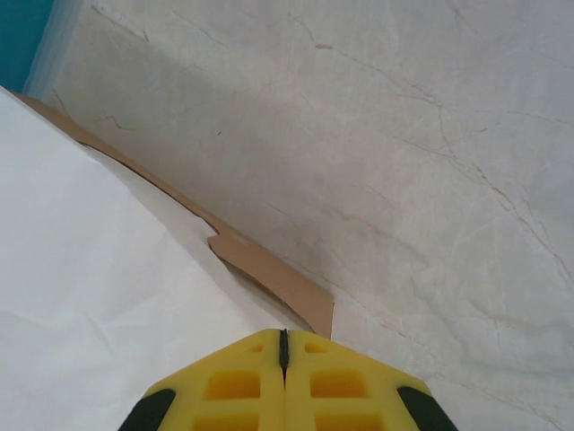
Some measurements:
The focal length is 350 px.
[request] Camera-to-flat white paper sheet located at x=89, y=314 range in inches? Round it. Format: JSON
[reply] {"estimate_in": 5}
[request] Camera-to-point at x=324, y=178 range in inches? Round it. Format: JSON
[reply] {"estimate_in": 7}
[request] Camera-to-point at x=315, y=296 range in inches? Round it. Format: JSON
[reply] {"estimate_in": 7}
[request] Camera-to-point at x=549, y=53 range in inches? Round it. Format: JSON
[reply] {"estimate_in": 6}
